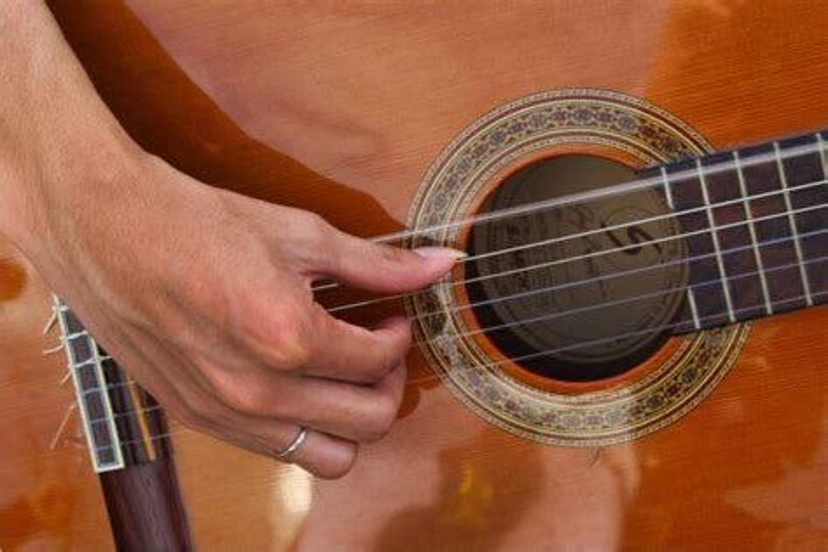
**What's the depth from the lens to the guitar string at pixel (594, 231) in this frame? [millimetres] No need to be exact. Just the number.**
558

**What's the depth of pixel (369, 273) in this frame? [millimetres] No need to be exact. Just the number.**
502

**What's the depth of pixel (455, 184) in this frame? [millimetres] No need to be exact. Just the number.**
537

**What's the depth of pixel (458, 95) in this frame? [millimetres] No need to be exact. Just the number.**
530

